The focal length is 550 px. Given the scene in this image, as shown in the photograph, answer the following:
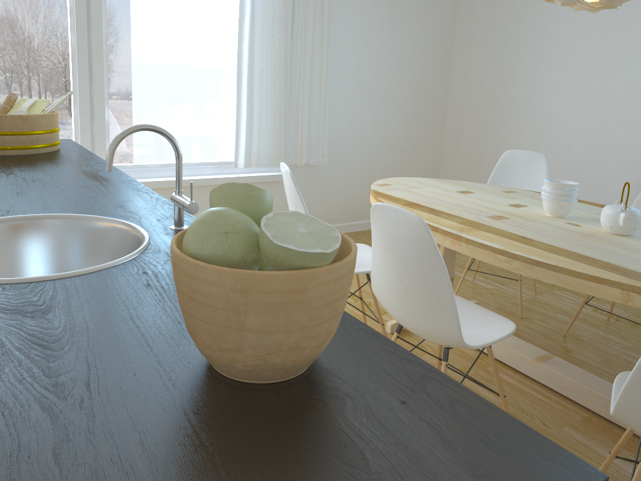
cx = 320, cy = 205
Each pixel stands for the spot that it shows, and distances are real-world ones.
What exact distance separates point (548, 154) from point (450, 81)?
1.20m

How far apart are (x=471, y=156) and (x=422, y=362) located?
4441 mm

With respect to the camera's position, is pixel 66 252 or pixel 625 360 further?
pixel 625 360

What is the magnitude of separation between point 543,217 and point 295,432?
221 centimetres

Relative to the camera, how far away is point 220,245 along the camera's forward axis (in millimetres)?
552

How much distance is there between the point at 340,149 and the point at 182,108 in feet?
4.39

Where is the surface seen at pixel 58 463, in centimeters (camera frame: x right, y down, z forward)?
(-22, 21, 46)

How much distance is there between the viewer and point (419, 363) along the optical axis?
655mm

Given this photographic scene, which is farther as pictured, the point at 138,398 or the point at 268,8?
the point at 268,8

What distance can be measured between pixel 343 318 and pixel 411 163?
432 centimetres

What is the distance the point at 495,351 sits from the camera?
8.71 ft

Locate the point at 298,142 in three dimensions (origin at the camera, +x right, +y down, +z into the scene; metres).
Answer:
(-0.17, -0.47, 4.15)

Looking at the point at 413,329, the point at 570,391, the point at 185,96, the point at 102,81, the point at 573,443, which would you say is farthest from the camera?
the point at 185,96

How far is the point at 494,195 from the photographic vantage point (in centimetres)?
289

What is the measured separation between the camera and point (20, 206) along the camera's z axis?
124 centimetres

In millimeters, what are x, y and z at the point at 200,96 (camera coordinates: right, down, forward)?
(-833, -756, 3851)

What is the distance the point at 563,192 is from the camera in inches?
94.8

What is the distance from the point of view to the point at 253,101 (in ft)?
12.9

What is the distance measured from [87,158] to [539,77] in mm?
3521

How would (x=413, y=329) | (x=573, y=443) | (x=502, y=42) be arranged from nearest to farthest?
(x=413, y=329) < (x=573, y=443) < (x=502, y=42)

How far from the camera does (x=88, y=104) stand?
3.43 m

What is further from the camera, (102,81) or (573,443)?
(102,81)

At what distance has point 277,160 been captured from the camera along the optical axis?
4.04 meters
